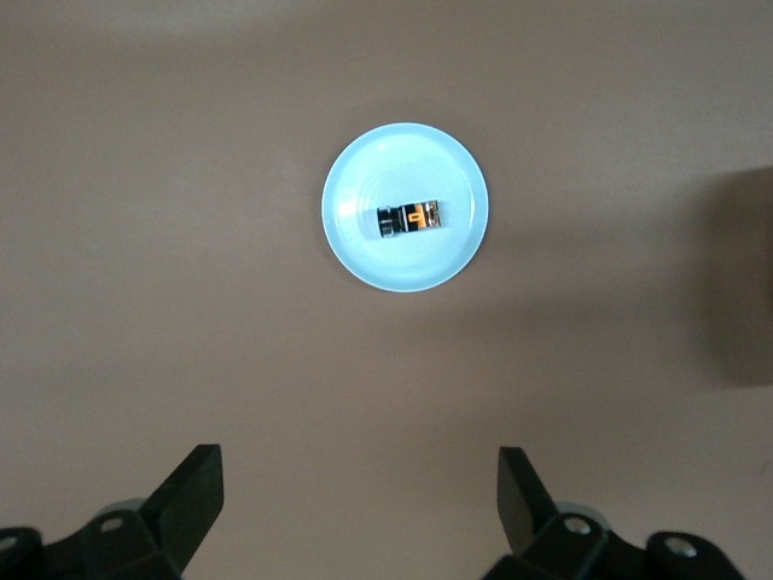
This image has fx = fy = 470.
### To grab the light blue plate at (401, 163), do I steer left or right?
Right.

### Along the direction of approach, how far does the light blue plate lie ahead of the tips, in meters?
About 0.376 meters.

### in gripper-cam coordinates, is the light blue plate an up move or a down move?
Up.

